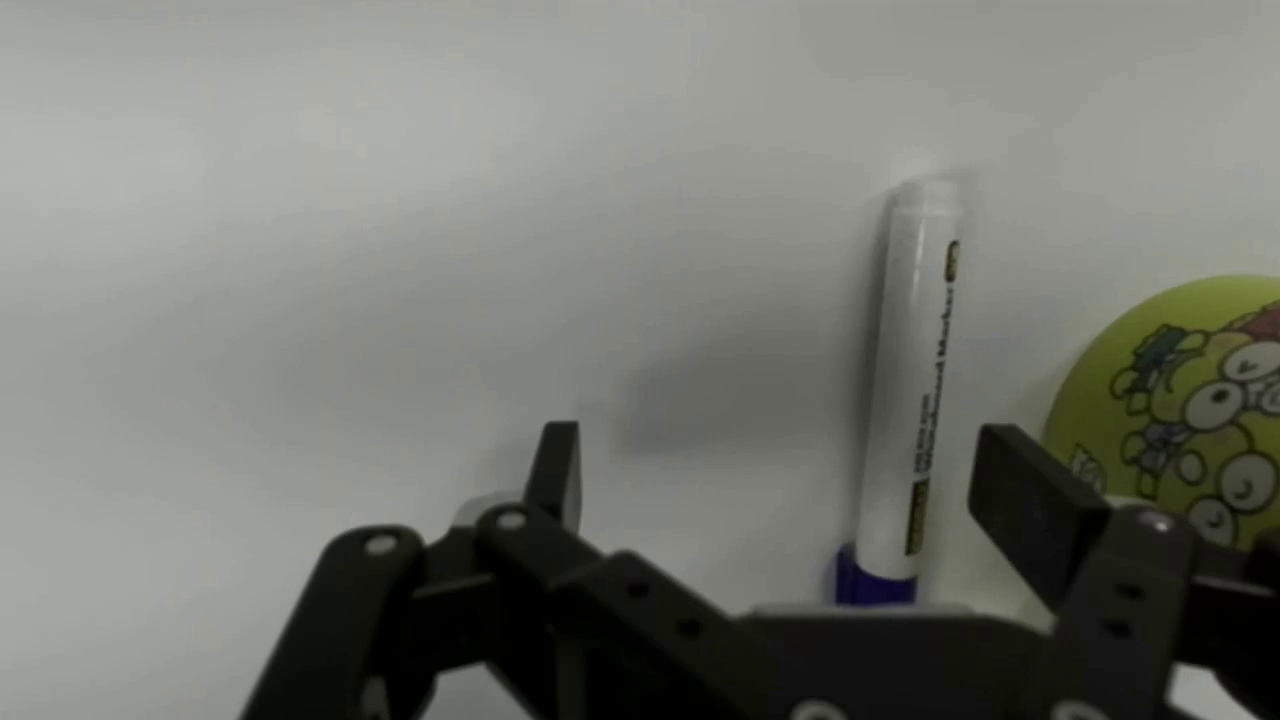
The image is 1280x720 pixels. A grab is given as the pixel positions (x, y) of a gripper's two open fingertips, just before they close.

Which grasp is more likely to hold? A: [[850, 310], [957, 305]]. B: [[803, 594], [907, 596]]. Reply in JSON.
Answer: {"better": "A", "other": "off_balance"}

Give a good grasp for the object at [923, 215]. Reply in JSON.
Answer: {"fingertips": [[844, 398], [945, 396]]}

